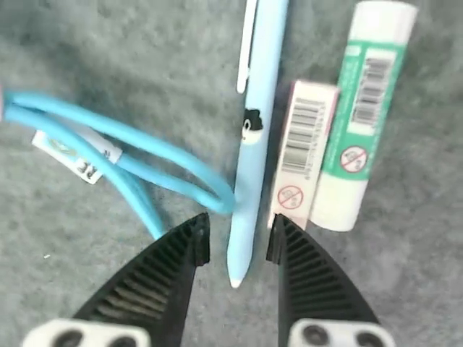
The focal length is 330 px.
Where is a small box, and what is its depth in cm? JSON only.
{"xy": [300, 159], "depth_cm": 13.4}
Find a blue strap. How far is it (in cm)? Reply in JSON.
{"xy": [153, 144], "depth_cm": 12.2}
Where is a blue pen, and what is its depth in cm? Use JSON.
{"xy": [260, 108], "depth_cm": 13.0}
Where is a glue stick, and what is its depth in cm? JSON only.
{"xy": [362, 101], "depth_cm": 12.2}
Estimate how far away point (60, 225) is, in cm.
15.5
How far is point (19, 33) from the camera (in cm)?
12.5
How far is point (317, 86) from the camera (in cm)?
12.6
